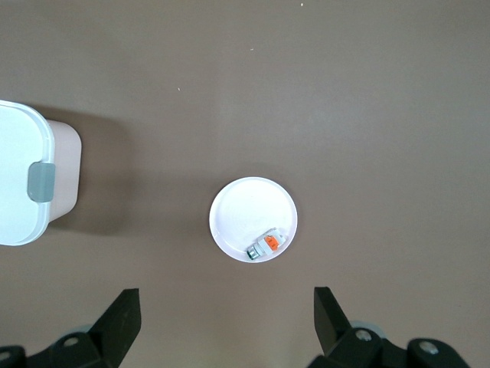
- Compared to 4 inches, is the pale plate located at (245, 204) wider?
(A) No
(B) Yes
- B
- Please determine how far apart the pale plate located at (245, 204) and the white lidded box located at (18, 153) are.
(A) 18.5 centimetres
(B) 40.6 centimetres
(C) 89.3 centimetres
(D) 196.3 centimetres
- B
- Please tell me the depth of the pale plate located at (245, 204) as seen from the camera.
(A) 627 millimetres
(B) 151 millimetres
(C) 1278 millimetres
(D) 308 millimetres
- A
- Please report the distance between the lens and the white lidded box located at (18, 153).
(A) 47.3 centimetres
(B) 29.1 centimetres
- A
